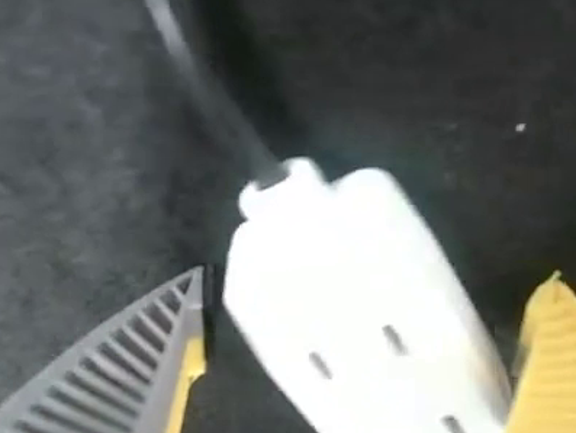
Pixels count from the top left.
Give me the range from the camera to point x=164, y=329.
roughly 106 mm

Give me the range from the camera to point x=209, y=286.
roughly 117 mm

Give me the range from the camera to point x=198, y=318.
roughly 110 mm

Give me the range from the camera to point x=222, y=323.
roughly 123 mm

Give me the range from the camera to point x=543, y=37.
roughly 93 mm

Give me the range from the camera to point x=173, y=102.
roughly 98 mm

